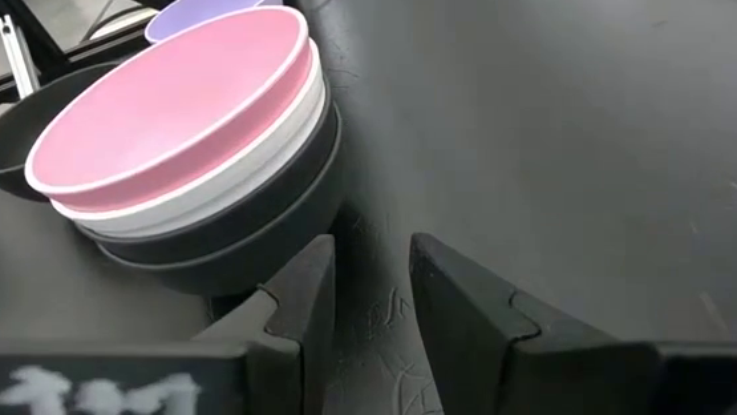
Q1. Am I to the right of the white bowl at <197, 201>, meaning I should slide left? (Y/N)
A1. Y.

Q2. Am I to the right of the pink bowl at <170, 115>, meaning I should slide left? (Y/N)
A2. Y.

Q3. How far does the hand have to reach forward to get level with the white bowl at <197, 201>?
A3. Approx. 5.7 cm.

